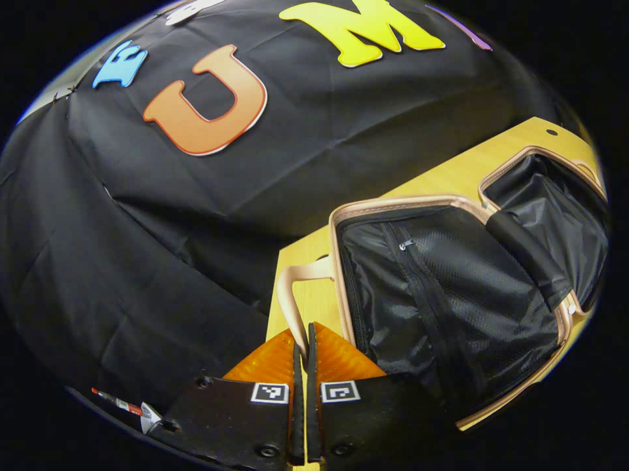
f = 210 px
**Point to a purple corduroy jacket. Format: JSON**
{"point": null}

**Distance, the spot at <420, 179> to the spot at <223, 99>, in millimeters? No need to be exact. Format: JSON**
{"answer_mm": 507}

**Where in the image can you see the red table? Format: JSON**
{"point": null}

